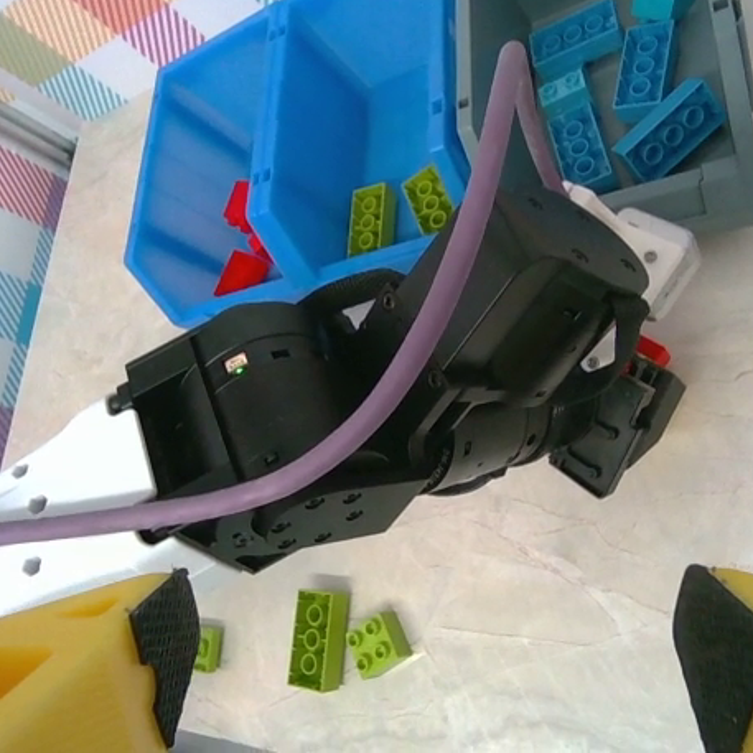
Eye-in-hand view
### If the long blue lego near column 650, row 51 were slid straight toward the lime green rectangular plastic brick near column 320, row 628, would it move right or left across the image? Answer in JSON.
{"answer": "left"}

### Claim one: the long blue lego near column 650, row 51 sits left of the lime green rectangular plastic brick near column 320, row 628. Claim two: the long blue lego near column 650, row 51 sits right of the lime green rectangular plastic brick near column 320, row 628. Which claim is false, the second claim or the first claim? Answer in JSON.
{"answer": "the first claim"}

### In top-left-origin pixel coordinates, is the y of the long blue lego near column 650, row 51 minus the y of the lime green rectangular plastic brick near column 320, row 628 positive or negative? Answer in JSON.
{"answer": "negative"}

